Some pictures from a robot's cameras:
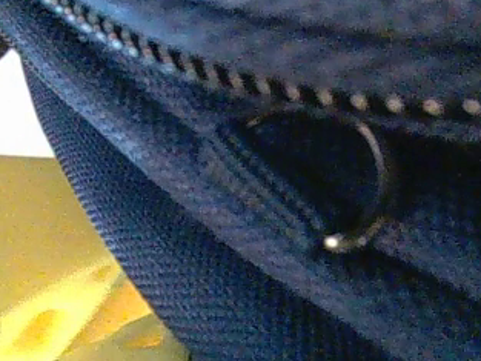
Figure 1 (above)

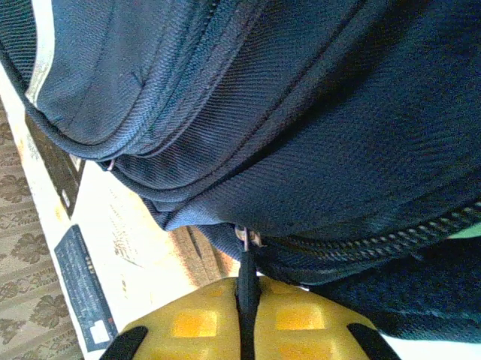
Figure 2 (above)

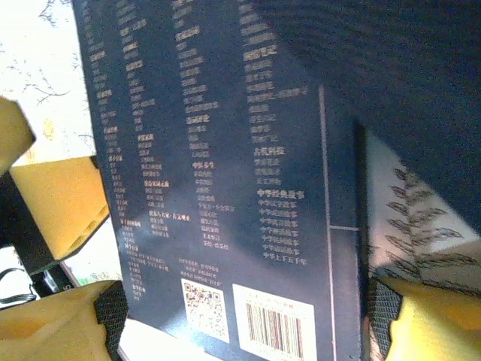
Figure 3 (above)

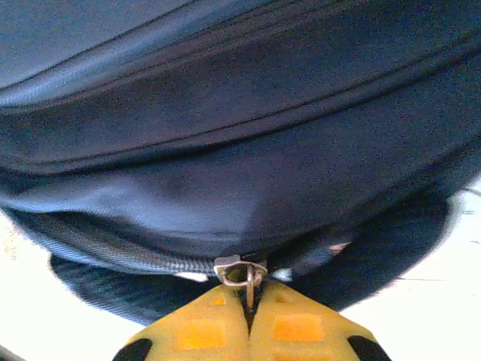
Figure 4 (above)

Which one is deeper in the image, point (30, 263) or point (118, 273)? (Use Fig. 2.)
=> Point (30, 263)
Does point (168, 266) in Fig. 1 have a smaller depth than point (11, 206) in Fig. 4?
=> Yes
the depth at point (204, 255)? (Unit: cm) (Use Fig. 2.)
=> Around 21 cm
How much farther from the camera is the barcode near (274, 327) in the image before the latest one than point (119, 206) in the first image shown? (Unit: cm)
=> 3 cm
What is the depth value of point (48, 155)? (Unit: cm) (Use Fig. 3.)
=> Around 23 cm
